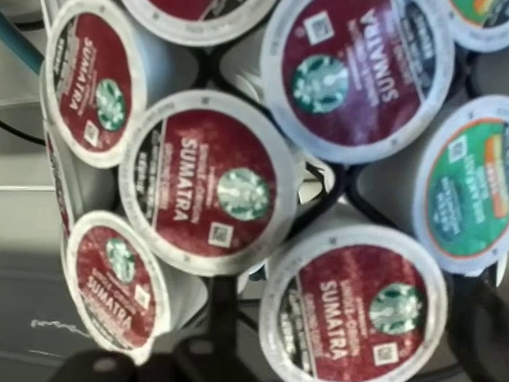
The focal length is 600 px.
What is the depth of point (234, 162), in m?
0.157
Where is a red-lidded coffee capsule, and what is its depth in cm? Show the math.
Pixel: (356, 315)
Opposite edges: (259, 321), (448, 303)
Apparent size = sqrt((448 - 259)**2 + (321 - 303)**2) = 190 px
Real size ~ 5.0 cm
Depth = focal length * real size / apparent size = 600 * 5.0 / 190 = 15.8 cm
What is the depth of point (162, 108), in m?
0.160
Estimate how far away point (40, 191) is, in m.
0.717
